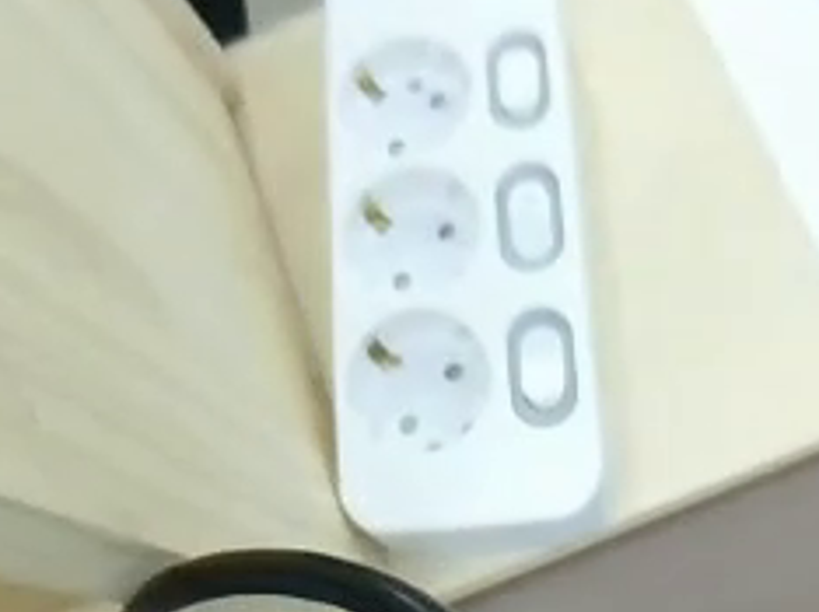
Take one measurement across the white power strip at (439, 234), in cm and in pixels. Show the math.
Physical size ≈ 7.0 cm
Endpoints: (335, 242), (586, 225)
Size in pixels = √((586 − 335)² + (242 − 225)²) = 252 px
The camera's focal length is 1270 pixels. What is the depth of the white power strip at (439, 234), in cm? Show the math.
Distance = focal length × physical size ÷ size in pixels = 1270 × 7.0 ÷ 252 = 35.3 cm
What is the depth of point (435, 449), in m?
0.325
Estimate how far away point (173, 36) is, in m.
0.345
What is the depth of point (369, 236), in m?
0.345
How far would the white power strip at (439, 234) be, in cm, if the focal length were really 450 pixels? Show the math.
Distance = focal length × physical size ÷ size in pixels = 450 × 7.0 ÷ 252 = 12.5 cm
